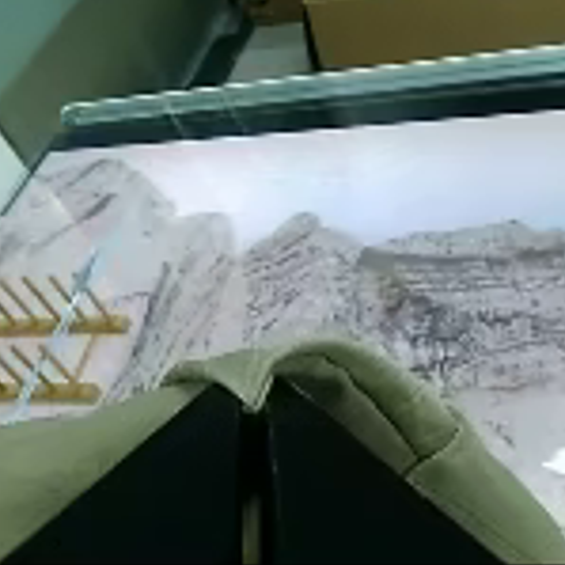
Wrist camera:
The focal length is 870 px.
Checking the spot at x=195, y=142 against the spot at x=445, y=176, the one with less depth is the spot at x=445, y=176.
Checking the spot at x=445, y=384 against the spot at x=274, y=180, the one with less depth is the spot at x=445, y=384.
Checking the spot at x=354, y=259 against the spot at x=297, y=111, the one with less depth is the spot at x=354, y=259.
As far as I can tell, the spot at x=502, y=358 is 839 mm from the camera.
distance from the spot at x=274, y=180 to the spot at x=195, y=142 is roughly 194 mm
